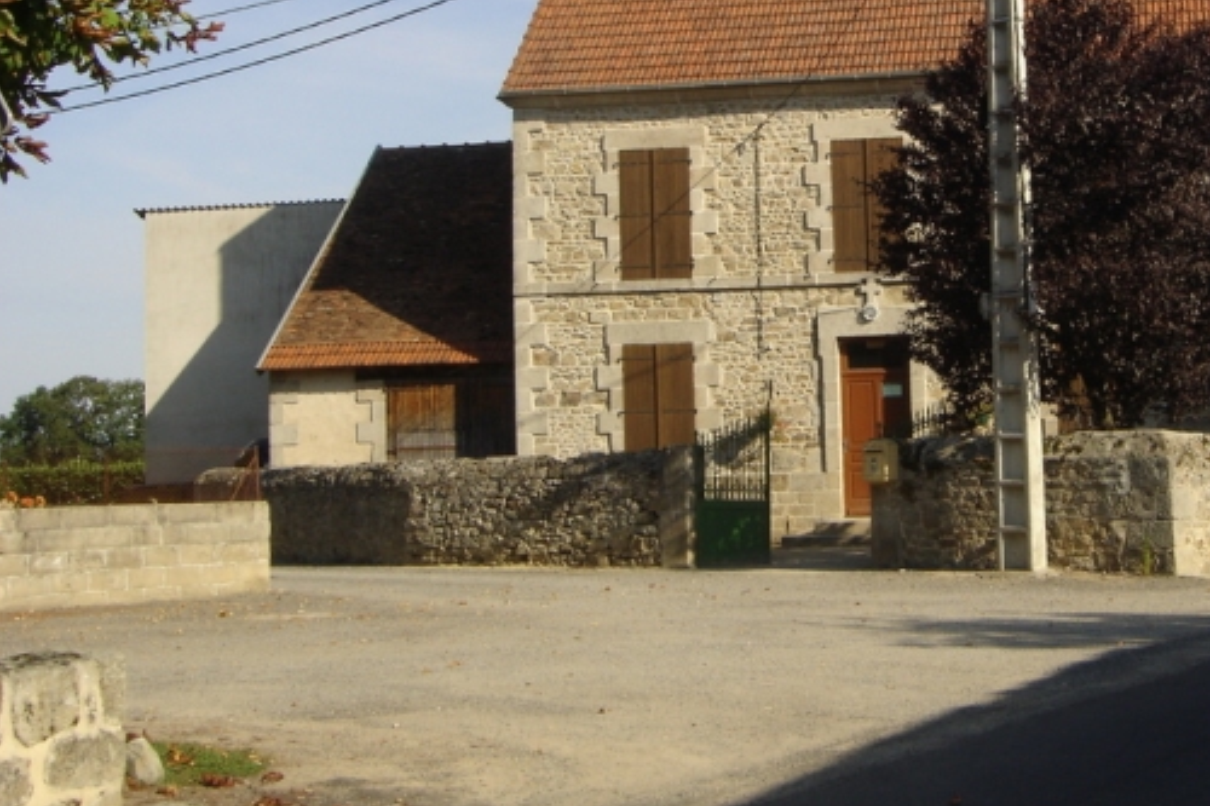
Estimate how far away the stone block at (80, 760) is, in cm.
627.3
